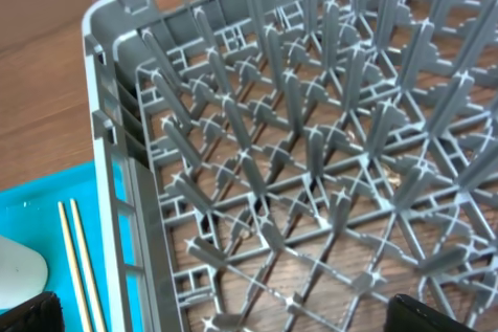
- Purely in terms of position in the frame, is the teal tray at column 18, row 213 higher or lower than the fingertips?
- In the frame, the teal tray at column 18, row 213 appears higher than the fingertips.
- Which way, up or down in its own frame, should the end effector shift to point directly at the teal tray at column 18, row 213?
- In the gripper's frame, the vertical direction toward the teal tray at column 18, row 213 is down.
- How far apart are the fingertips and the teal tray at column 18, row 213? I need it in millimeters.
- The fingertips are 392 millimeters from the teal tray at column 18, row 213.
